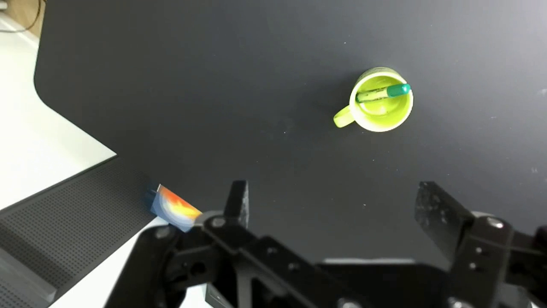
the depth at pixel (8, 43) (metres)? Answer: 1.51
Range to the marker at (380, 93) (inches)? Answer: 18
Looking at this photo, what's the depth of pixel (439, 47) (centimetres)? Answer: 49
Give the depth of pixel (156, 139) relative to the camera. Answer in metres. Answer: 0.71
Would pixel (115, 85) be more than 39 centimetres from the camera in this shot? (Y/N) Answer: Y
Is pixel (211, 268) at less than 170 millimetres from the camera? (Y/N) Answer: Y
